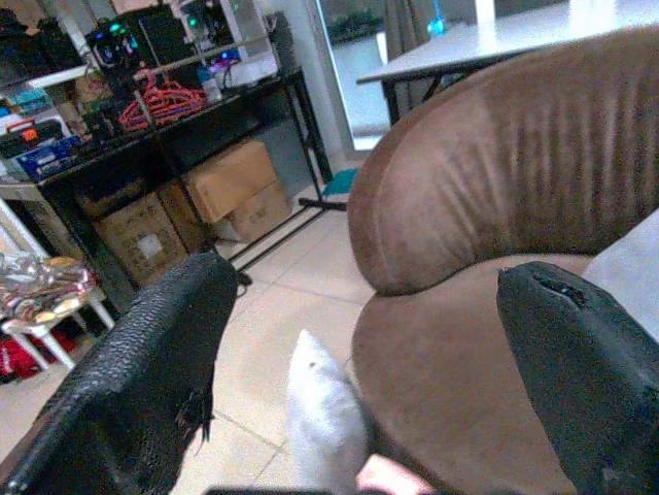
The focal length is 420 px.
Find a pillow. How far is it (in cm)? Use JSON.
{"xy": [327, 432], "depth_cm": 62.8}
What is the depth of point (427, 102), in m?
0.885
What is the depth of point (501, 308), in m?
0.113
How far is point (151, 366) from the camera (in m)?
0.066
